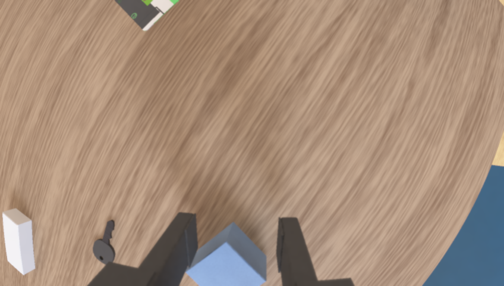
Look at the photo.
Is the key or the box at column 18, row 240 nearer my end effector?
The answer is the key.
